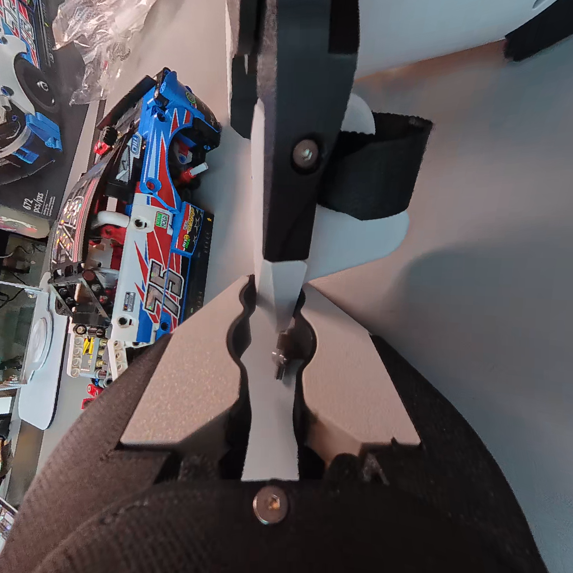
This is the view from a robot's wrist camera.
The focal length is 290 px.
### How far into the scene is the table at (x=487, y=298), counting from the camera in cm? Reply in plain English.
The image puts the table at (x=487, y=298) at a depth of 10.5 centimeters.

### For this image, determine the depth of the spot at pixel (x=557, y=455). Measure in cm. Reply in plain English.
The distance between the lens and the spot at pixel (x=557, y=455) is 8.6 centimeters.

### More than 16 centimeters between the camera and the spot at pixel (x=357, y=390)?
No

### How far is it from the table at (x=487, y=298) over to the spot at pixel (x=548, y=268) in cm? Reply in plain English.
The segment joining the table at (x=487, y=298) and the spot at pixel (x=548, y=268) has a length of 1.8 centimeters.

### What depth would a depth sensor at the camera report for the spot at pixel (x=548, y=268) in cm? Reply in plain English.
The depth of the spot at pixel (x=548, y=268) is 9.8 centimeters.

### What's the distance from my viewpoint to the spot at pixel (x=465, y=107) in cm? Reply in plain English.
Seen from the camera, the spot at pixel (x=465, y=107) lies at a depth of 12.5 centimeters.

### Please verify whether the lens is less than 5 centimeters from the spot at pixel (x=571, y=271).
No

